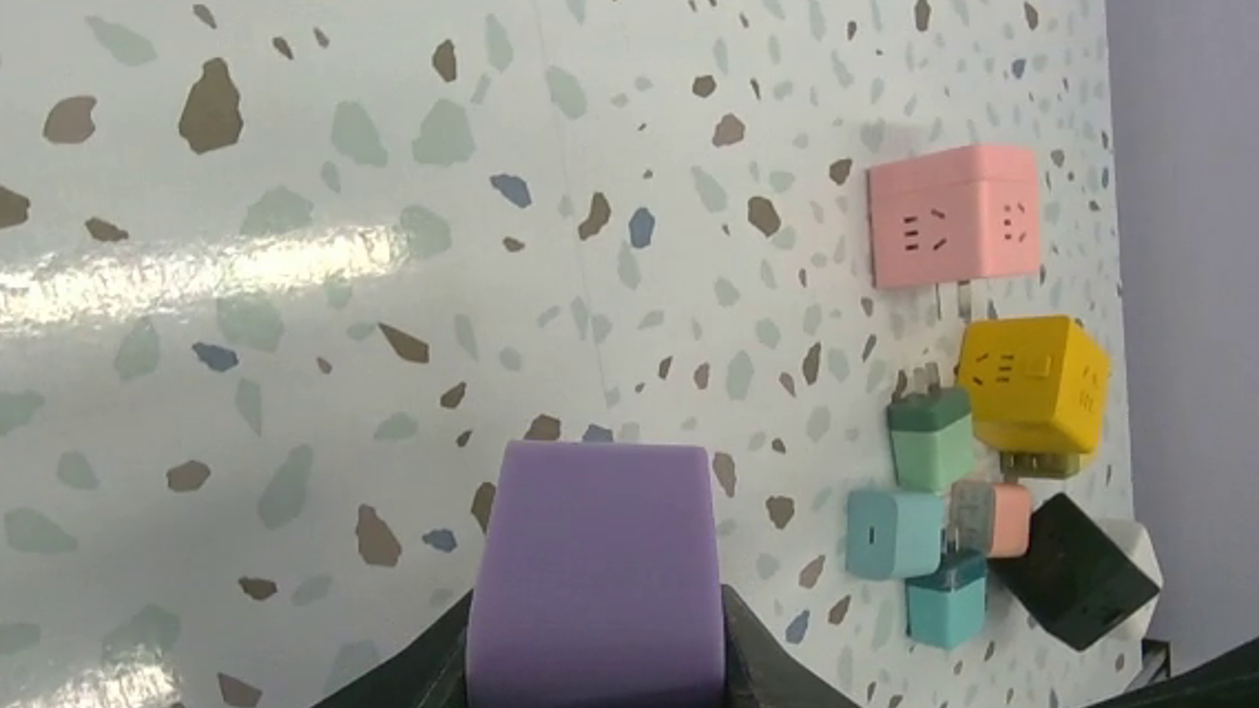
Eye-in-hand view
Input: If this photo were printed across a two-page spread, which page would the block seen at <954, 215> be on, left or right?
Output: right
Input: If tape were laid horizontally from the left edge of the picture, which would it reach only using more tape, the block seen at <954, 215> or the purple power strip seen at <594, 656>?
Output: the block
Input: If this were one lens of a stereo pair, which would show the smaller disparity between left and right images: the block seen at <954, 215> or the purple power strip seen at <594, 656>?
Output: the block
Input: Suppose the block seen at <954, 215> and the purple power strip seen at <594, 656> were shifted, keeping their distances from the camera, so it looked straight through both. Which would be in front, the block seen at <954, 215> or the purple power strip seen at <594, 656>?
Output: the purple power strip
